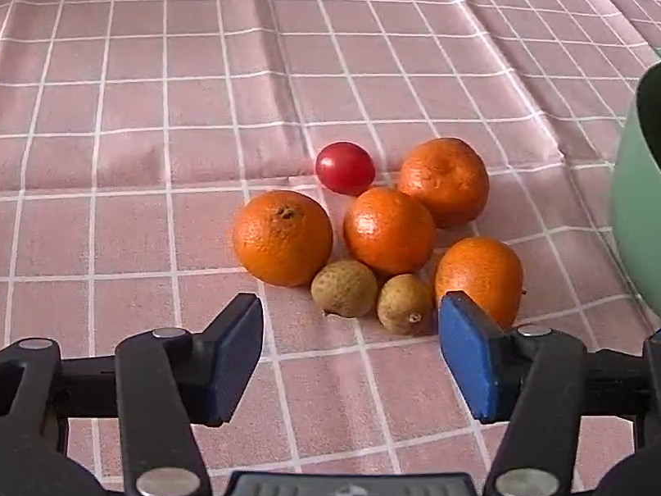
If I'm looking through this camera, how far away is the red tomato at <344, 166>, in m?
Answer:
Around 0.302 meters.
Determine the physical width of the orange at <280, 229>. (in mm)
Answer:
My estimate is 44 millimeters.
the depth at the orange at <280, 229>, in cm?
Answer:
Around 25.2 centimeters.
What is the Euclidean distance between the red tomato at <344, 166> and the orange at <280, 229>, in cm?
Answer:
They're about 6.2 centimeters apart.
